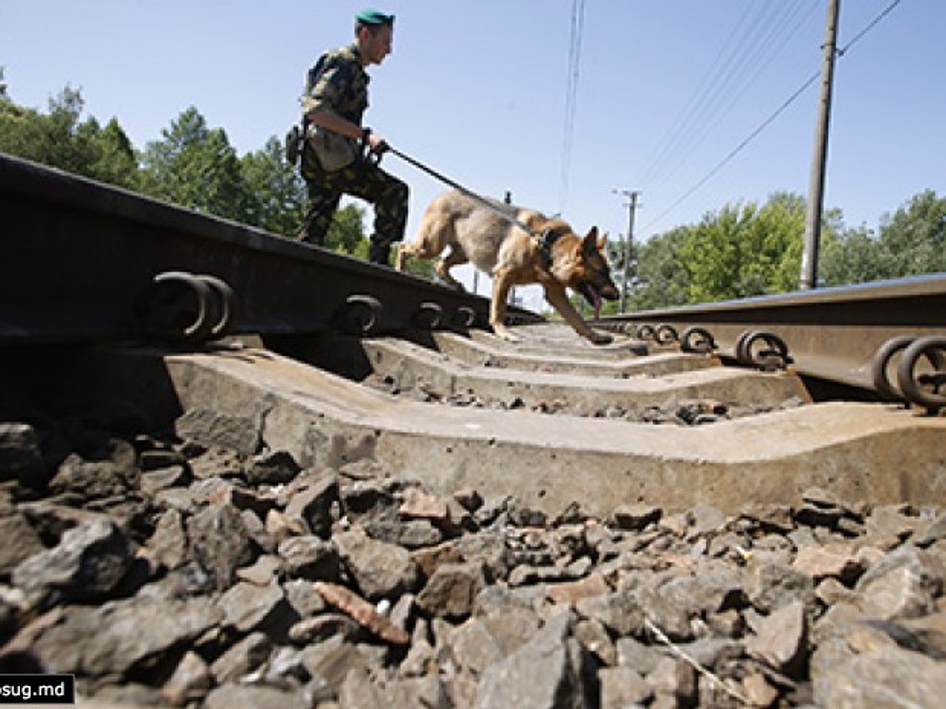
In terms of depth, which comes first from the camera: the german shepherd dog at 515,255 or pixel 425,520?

Pixel 425,520, I think.

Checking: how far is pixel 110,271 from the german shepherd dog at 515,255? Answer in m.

My estimate is 2.395 m.

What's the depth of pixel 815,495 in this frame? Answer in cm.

117.2 cm from the camera.

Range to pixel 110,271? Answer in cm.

Maybe 136.8 cm.

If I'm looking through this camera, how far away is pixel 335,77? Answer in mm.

It's 2420 mm away.

